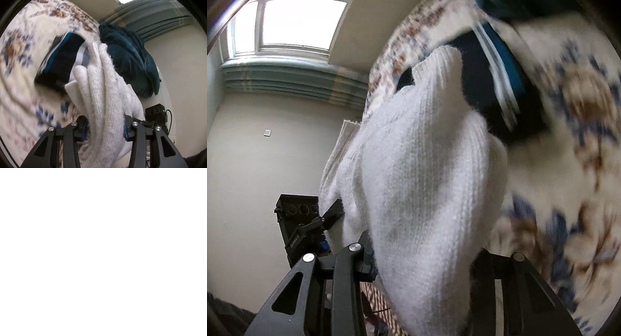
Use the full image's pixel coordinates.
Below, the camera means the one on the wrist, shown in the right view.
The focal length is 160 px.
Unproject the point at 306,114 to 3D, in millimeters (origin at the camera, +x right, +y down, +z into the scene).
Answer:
(-1339, -750, 1594)

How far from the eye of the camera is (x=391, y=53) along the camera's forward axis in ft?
2.72

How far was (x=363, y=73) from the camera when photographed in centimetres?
149.1

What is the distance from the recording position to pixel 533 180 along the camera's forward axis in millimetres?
173

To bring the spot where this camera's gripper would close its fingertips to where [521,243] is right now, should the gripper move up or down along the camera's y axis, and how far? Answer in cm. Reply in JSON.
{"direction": "down", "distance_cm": 5.8}

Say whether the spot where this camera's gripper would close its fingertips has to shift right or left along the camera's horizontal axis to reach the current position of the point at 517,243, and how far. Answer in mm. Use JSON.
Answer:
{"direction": "right", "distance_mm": 144}

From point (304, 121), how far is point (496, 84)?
6.888 feet

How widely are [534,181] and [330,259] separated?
23.6 centimetres

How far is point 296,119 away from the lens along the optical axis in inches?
59.64

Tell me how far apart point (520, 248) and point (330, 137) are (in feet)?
6.94

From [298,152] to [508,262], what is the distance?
81.42 inches

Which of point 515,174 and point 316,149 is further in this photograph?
point 316,149

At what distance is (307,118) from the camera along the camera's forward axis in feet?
5.29

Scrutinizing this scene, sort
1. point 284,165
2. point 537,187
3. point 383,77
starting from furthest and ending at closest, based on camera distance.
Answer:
point 284,165
point 383,77
point 537,187

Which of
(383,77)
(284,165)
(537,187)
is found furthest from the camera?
(284,165)

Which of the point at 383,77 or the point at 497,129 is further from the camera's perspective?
the point at 383,77

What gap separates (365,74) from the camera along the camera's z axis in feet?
4.97

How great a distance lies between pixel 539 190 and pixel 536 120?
9.9 cm

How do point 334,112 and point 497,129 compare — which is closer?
point 497,129

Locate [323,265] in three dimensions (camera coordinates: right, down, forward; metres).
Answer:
(-0.046, 0.047, 0.064)

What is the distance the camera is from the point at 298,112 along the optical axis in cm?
153.2

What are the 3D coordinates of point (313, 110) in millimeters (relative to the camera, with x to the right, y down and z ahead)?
(-1265, -818, 1652)

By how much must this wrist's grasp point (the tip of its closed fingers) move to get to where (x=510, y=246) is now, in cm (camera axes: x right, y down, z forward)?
(13.6, 6.5, 5.0)

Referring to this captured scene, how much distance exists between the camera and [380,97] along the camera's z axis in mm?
820

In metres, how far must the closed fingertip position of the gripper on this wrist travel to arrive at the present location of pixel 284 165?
1.98

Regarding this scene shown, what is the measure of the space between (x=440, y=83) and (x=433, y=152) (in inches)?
1.25

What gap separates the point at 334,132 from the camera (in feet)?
6.07
